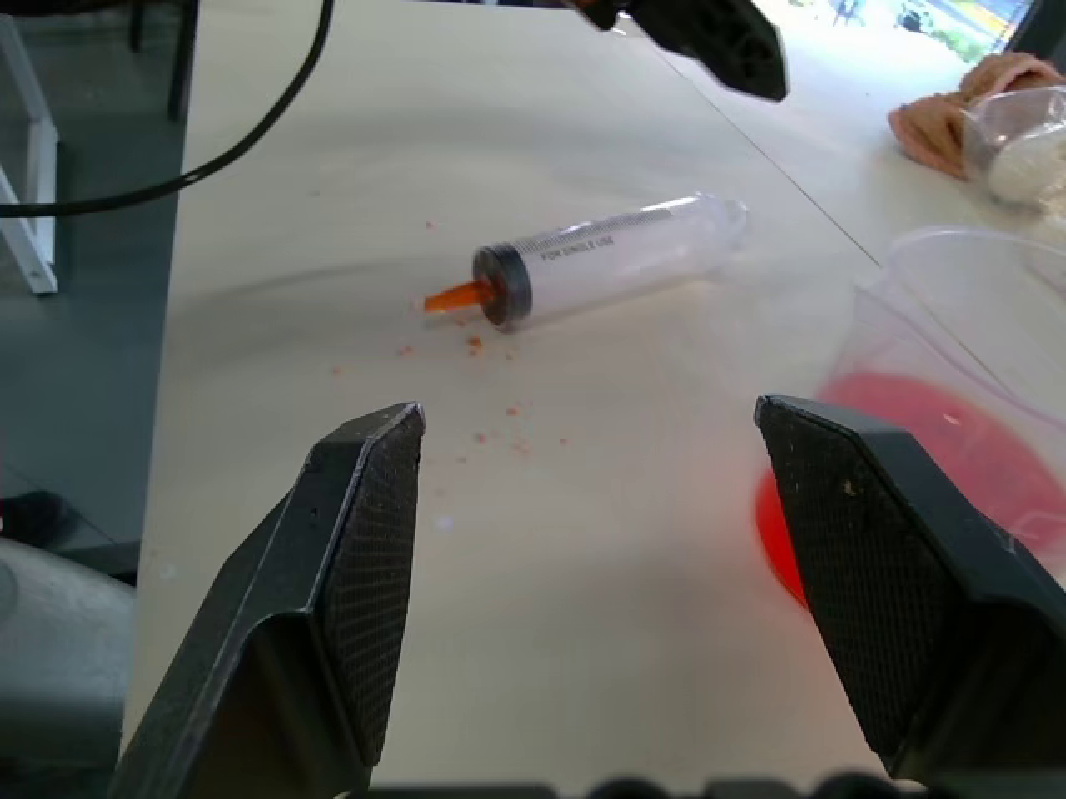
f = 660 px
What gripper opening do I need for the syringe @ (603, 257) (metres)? 0.039 metres
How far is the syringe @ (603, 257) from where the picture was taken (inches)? 12.3 inches
